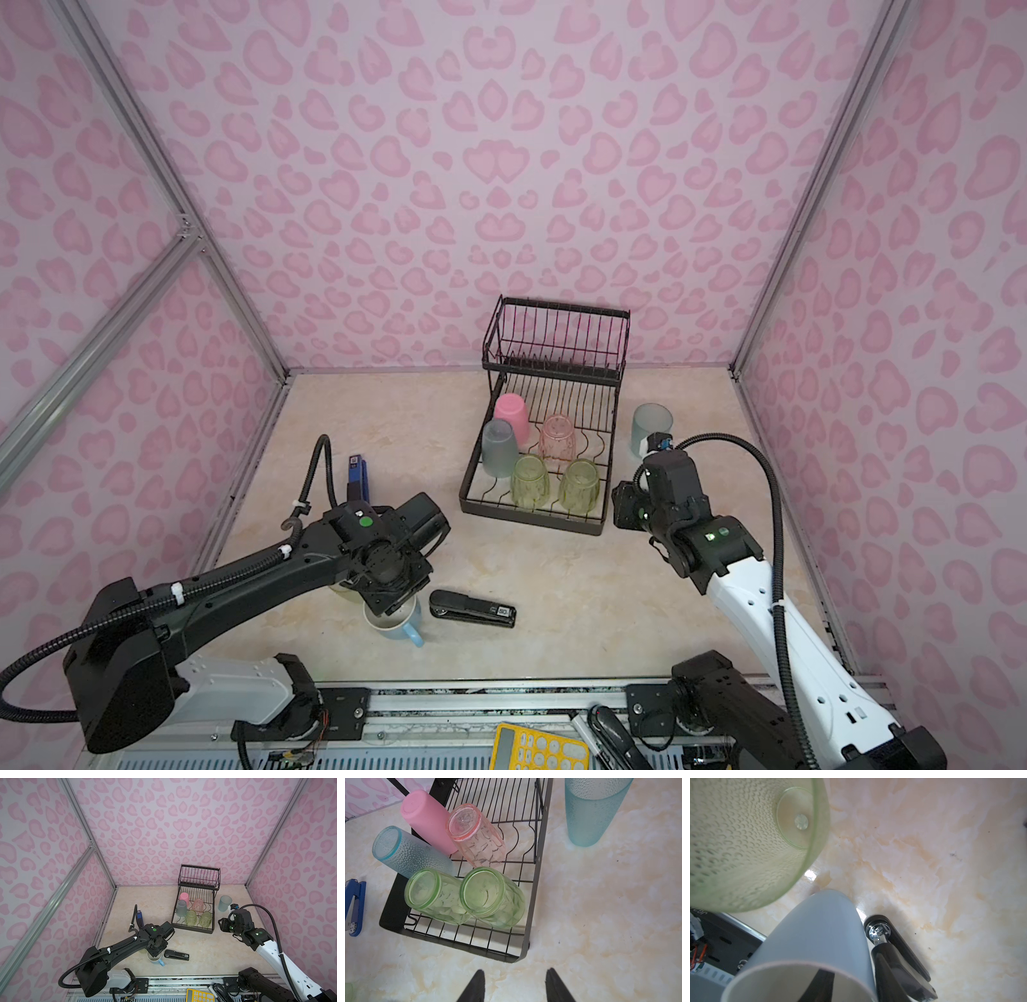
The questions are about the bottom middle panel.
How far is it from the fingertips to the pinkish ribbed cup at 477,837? about 0.200 metres
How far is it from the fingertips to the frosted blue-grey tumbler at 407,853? about 0.248 metres
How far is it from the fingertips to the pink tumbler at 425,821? about 0.287 metres
